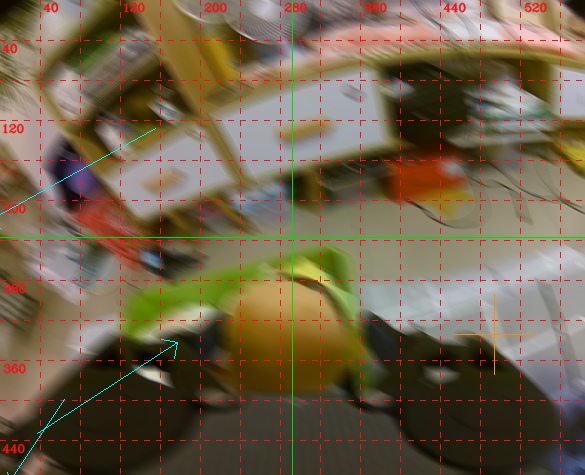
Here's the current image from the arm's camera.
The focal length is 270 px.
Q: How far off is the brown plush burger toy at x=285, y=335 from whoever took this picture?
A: about 4.9 inches
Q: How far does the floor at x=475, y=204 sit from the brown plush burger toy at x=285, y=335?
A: about 29.7 inches
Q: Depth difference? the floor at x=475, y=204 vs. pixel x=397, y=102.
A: about 5.6 inches
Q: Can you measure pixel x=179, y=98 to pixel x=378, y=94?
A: about 20.3 inches
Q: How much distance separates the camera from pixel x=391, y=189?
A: about 28.9 inches
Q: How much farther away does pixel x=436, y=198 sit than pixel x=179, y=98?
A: about 3.7 inches
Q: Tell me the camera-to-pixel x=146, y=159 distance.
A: about 24.4 inches
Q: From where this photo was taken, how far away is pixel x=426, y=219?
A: about 26.7 inches
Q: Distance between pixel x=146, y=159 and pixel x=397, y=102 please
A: about 25.0 inches
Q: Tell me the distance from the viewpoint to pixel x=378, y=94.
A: about 19.9 inches
